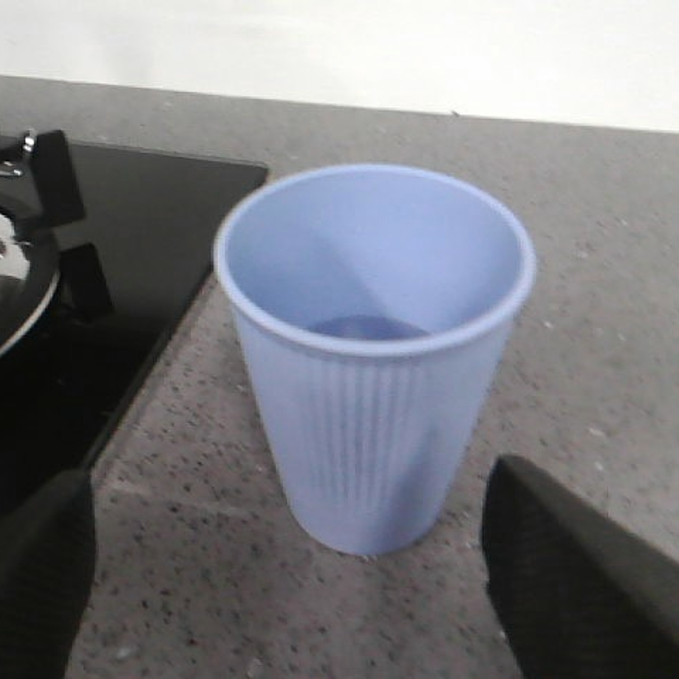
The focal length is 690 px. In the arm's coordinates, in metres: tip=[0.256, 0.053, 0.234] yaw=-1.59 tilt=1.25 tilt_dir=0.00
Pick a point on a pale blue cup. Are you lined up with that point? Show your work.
Pale blue cup: pixel (376, 282)
Going straight down, the gripper lands: below the picture
Error right in the picture ~ 0.029 m
Error up in the picture ~ 0.119 m
Picture right, in the arm's axes = (cos(yaw), sin(yaw)) = (cos(-1.59), sin(-1.59)) = (-0.019, -1.000)
Picture up, in the arm's axes = (-sin(yaw), cos(yaw)) = (1.000, -0.019)
Move = error right * picture right + error up * picture up = 0.029 * (-0.019, -1.000) + 0.119 * (1.000, -0.019) = (0.118, -0.031) m
Goal = tip + move = (0.256, 0.053) + (0.118, -0.031) = (0.374, 0.022) m
Length of the move = sqrt(0.118**2 + (-0.031)**2) = 0.122 m
Lined up (within 0.02 m)? 0.122 >= 0.02, so no
